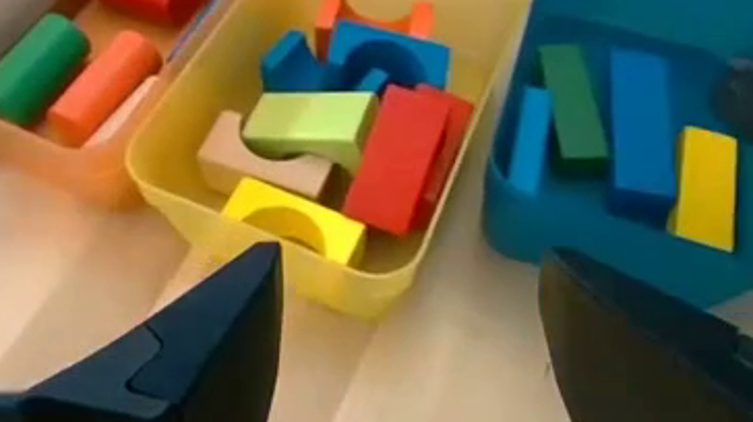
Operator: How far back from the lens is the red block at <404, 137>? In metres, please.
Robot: 0.294 metres.
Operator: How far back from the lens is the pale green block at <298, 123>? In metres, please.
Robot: 0.311 metres.
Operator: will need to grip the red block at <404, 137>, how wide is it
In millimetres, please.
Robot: It measures about 30 millimetres.
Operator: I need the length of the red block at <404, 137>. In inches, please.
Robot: Maybe 2.5 inches.
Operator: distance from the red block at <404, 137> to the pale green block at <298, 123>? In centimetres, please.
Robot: They're about 5.0 centimetres apart.
